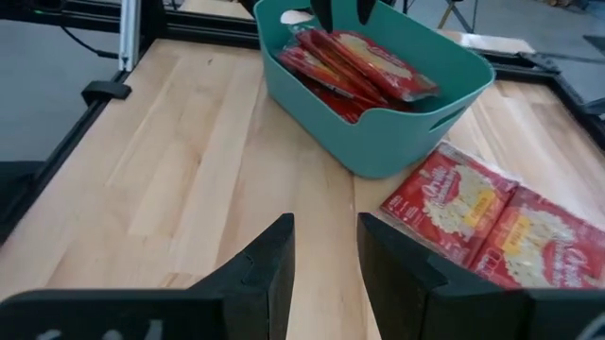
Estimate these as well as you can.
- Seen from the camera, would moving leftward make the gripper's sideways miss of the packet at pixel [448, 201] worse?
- yes
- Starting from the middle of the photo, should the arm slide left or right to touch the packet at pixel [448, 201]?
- right
